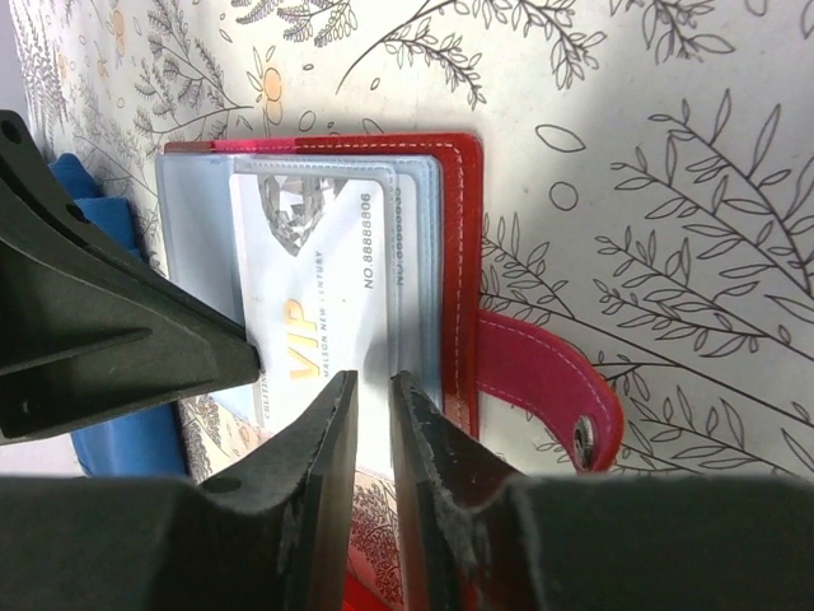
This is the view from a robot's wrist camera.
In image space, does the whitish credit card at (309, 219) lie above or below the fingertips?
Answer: above
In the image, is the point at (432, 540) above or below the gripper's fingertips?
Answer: below
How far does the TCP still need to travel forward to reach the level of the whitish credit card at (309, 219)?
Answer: 1.6 inches
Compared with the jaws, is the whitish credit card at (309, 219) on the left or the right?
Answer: left
